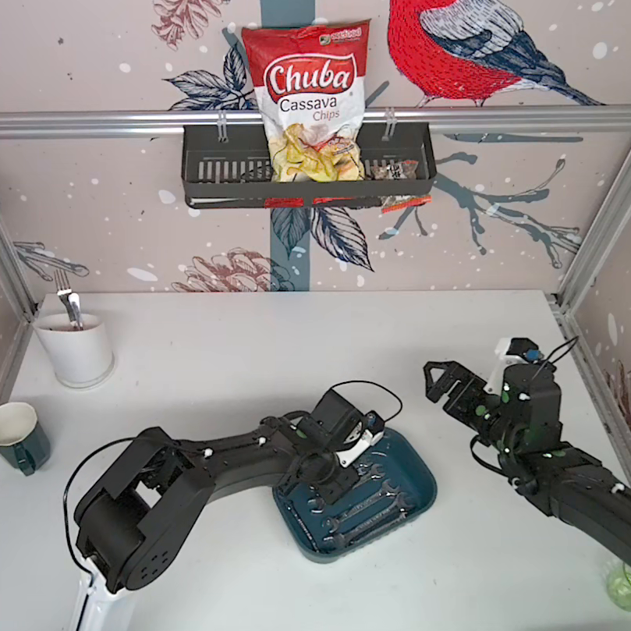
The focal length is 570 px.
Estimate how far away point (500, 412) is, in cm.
71.6
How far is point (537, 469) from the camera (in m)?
0.65
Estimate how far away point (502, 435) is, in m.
0.73
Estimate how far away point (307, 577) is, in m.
0.87
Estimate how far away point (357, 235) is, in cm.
118.3
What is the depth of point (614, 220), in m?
1.09
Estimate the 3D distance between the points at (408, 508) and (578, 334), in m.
0.61
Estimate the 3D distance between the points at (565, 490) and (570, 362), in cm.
61.4
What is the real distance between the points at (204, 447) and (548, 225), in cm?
94.1
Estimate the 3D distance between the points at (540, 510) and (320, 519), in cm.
36.3
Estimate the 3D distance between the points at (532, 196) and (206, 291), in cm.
69.6
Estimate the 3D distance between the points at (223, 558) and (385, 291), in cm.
68.5
